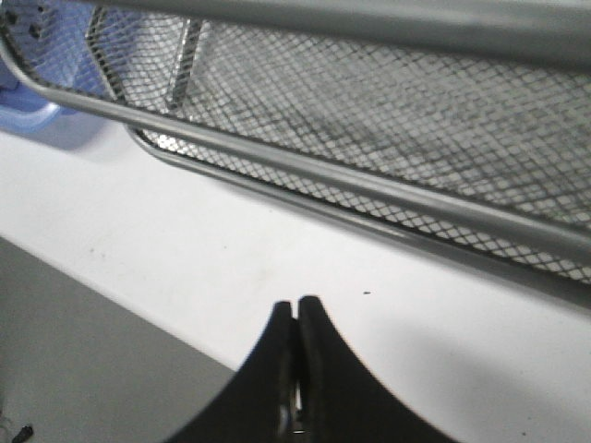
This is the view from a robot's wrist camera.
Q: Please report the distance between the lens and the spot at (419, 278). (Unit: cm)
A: 19.8 centimetres
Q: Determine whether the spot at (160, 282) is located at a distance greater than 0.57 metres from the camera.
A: no
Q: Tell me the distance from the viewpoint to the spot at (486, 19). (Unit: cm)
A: 8.6 centimetres
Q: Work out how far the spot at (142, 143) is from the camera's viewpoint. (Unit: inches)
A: 8.4 inches
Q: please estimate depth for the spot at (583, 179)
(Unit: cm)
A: 17.7 centimetres
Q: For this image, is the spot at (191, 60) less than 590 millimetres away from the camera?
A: yes
